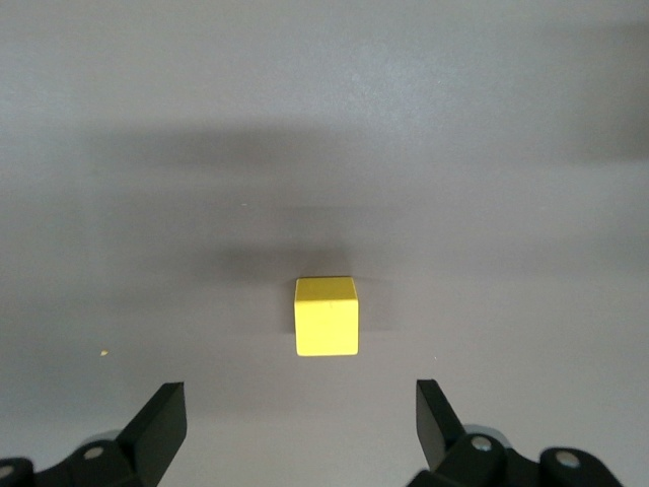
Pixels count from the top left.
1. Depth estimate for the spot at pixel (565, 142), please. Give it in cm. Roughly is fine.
32 cm from the camera.
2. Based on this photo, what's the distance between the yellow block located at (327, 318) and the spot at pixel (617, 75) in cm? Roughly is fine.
Close to 29 cm.
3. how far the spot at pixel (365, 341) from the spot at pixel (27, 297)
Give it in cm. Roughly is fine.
Close to 31 cm.
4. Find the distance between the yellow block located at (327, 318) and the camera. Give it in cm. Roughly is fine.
Looks like 31 cm.
